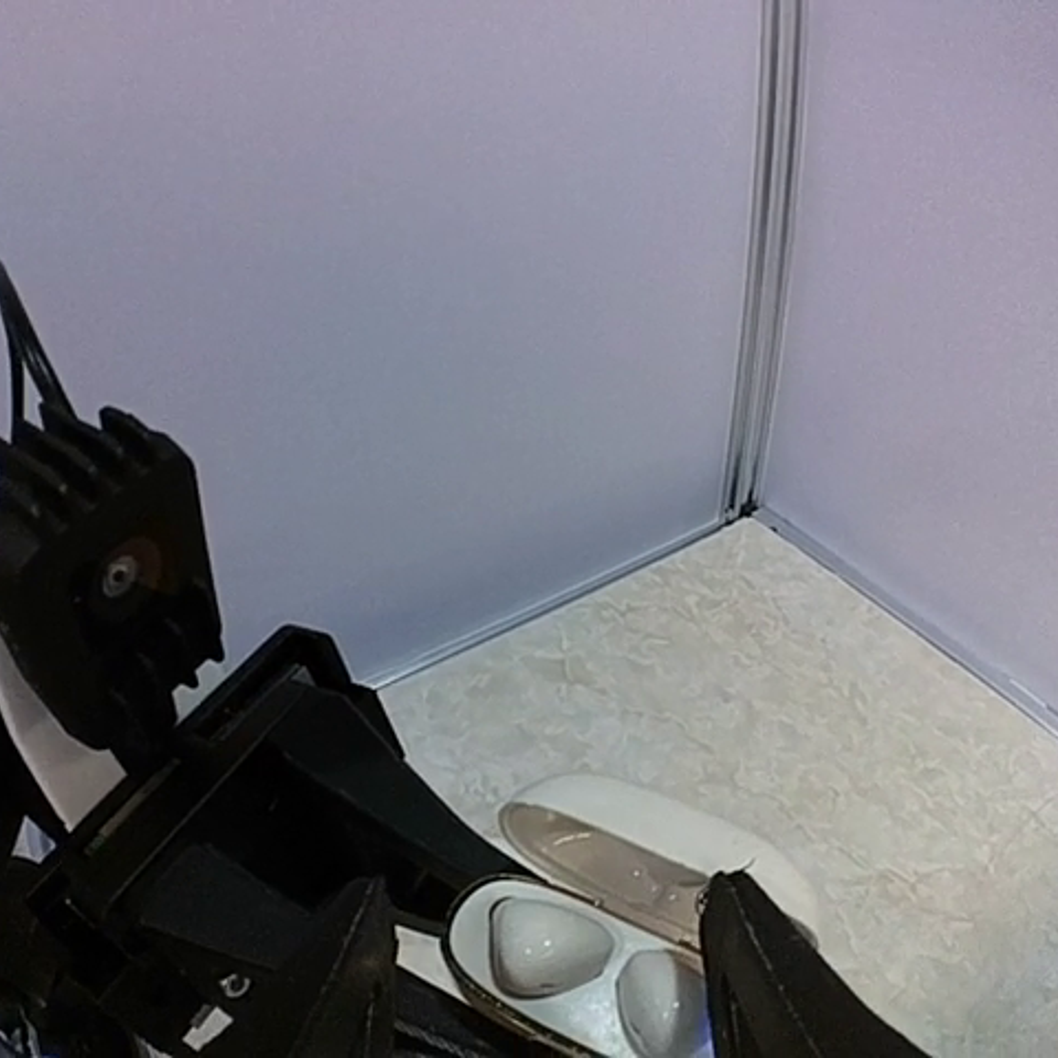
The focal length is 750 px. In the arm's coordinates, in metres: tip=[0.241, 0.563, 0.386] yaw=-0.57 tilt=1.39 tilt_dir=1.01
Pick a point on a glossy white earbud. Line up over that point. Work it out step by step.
Glossy white earbud: pixel (552, 948)
Spot straight below the gripper: (549, 939)
Offset right in the picture ≈ 0.000 m
Offset up in the picture ≈ -0.001 m
Picture right, in the arm's axes = (cos(yaw), sin(yaw)) = (cos(-0.57), sin(-0.57)) = (0.842, -0.540)
Picture up, in the arm's axes = (-sin(yaw), cos(yaw)) = (0.540, 0.842)
Move = offset right · picture right + offset up · picture up = 0.000 · (0.842, -0.540) + (-0.001) · (0.540, 0.842) = (-0.001, -0.001) m
New position = tip + move = (0.241, 0.563) + (-0.001, -0.001) = (0.240, 0.562) m
Distance to move = √((-0.001)² + (-0.001)²) = 0.001 m
Lined up before moving (within 0.02 m)? 0.001 < 0.02, so yes
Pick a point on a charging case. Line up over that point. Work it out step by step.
Charging case: pixel (627, 858)
Spot straight below the gripper: (549, 939)
Offset right in the picture ≈ 0.012 m
Offset up in the picture ≈ 0.010 m
Picture right, in the arm's axes = (cos(yaw), sin(yaw)) = (cos(-0.57), sin(-0.57)) = (0.842, -0.540)
Picture up, in the arm's axes = (-sin(yaw), cos(yaw)) = (0.540, 0.842)
Move = offset right · picture right + offset up · picture up = 0.012 · (0.842, -0.540) + 0.010 · (0.540, 0.842) = (0.016, 0.002) m
New position = tip + move = (0.241, 0.563) + (0.016, 0.002) = (0.257, 0.565) m
Distance to move = √(0.016² + 0.002²) = 0.016 m
Lined up before moving (within 0.02 m)? 0.016 < 0.02, so yes
